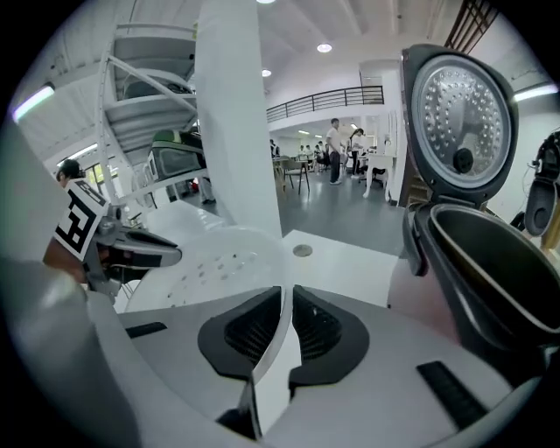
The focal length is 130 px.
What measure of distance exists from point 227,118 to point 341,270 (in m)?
0.634

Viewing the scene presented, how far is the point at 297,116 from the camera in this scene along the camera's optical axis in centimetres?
480.7

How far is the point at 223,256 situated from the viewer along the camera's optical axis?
16.8 centimetres

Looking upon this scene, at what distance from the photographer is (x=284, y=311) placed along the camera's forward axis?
0.097 m

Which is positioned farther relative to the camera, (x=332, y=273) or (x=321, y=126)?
(x=321, y=126)

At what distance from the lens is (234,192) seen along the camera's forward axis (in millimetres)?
514

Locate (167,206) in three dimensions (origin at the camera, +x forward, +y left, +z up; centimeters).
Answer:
(175.5, 199.1, 28.3)

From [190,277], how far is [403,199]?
7.920ft

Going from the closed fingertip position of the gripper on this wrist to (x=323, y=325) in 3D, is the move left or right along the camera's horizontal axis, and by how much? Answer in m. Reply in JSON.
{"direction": "right", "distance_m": 0.029}

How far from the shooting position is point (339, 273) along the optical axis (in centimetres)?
29.3

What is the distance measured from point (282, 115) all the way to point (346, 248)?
6869mm

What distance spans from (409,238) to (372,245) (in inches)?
50.50

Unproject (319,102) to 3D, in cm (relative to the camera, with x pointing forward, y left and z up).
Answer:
(410.6, -131.2, 480.2)

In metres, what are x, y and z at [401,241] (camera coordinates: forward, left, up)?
(1.127, -1.200, -0.190)

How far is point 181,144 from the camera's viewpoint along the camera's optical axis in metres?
0.479

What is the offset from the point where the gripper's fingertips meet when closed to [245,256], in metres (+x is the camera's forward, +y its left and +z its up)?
(0.056, 0.046, 0.010)

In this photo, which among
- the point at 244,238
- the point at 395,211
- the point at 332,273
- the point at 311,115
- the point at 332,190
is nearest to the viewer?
the point at 244,238

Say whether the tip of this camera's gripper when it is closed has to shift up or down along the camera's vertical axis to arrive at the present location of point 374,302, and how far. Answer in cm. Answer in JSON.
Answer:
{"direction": "down", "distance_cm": 10.5}

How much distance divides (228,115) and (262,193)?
1.207ft

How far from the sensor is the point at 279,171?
8.133ft

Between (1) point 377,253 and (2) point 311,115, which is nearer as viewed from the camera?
(1) point 377,253

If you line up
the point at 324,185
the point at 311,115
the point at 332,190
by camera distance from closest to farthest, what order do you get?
the point at 332,190
the point at 324,185
the point at 311,115

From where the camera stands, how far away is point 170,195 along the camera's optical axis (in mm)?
3357

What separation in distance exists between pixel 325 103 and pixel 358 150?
2.810m

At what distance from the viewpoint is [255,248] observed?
159mm

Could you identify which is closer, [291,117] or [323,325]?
[323,325]

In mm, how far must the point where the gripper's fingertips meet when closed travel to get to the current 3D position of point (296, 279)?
208
